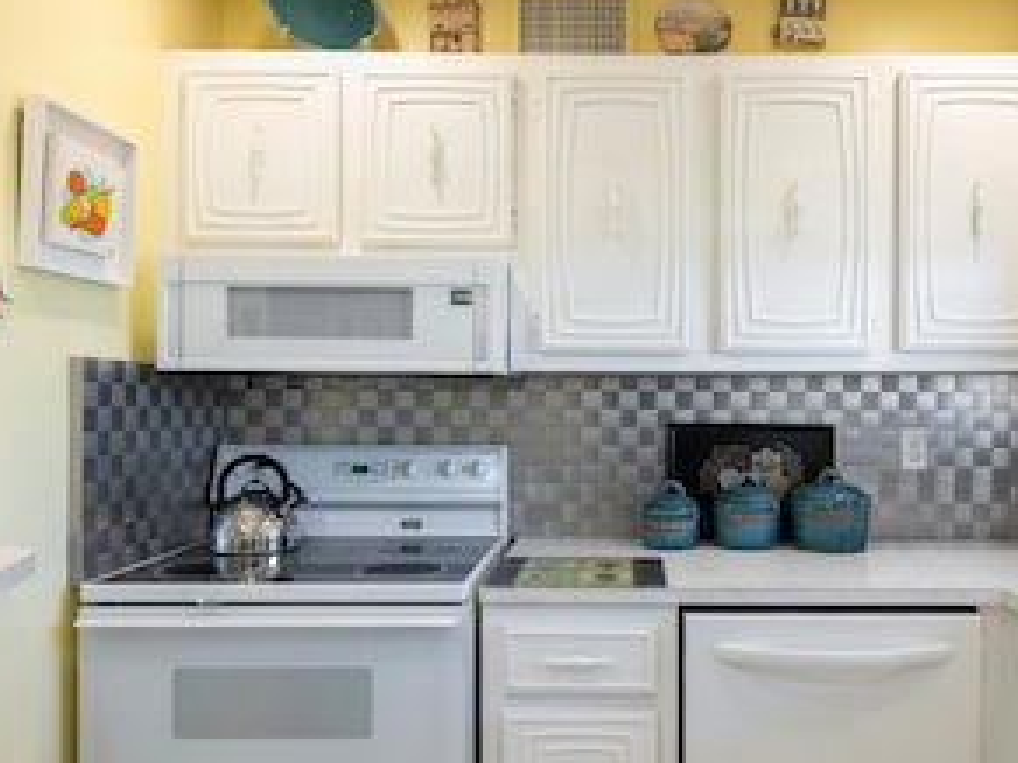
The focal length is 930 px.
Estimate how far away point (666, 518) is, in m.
2.434
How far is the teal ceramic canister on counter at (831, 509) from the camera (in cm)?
240.2
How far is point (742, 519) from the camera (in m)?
2.441
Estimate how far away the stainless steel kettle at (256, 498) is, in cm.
228.1
